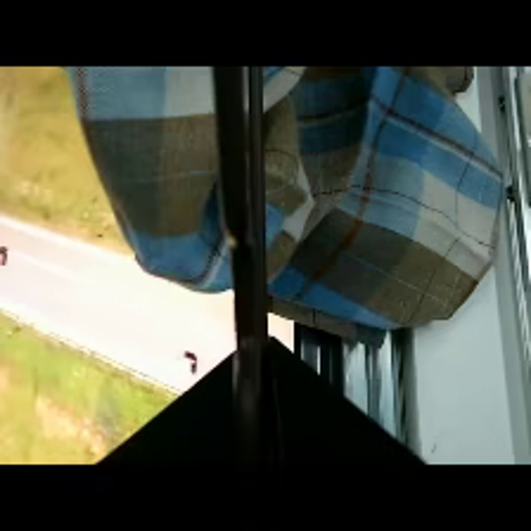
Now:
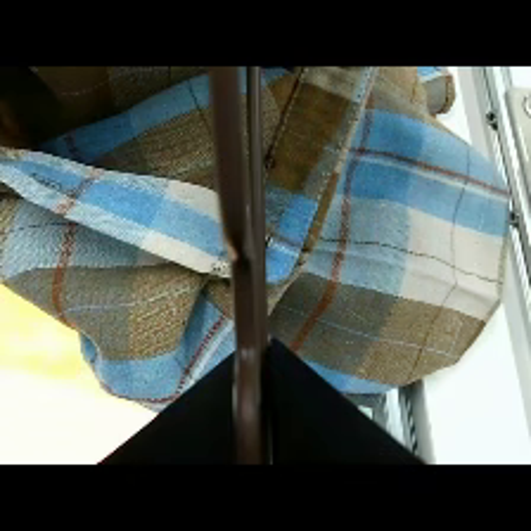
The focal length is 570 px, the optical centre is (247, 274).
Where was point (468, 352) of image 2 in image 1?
[461, 307]
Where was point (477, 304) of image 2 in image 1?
[472, 261]
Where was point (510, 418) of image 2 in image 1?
[495, 368]
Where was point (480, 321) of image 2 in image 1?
[473, 280]
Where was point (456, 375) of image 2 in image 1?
[449, 326]
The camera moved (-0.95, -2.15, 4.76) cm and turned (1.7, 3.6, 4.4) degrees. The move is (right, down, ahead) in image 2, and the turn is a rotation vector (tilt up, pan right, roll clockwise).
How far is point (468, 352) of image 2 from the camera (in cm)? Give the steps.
Same point in image 1: (461, 307)
Lens distortion: small
Without the rotation = (461, 307) rotated by (-1.7, -3.6, -4.4) degrees = (424, 308)
Disparity in x = 424 - 468 = -44 px
Pixels from centre = 424 - 247 = 177 px
Depth = (focal length * move right - pixels from centre * move ahead) / disparity = (570 * (-0.95) - 177 * 4.76) / (-44) = (-541.5 - 842.52) / (-44) = -1384.02 / (-44) = 31.5 cm
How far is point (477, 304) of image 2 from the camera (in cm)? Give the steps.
Same point in image 1: (472, 261)
Lens distortion: small
Without the rotation = (472, 261) rotated by (-1.7, -3.6, -4.4) degrees = (430, 263)
Disparity in x = 430 - 477 = -47 px
Pixels from centre = 430 - 247 = 183 px
Depth = (focal length * move right - pixels from centre * move ahead) / disparity = (570 * (-0.95) - 183 * 4.76) / (-47) = (-541.5 - 871.08) / (-47) = -1412.58 / (-47) = 30.1 cm
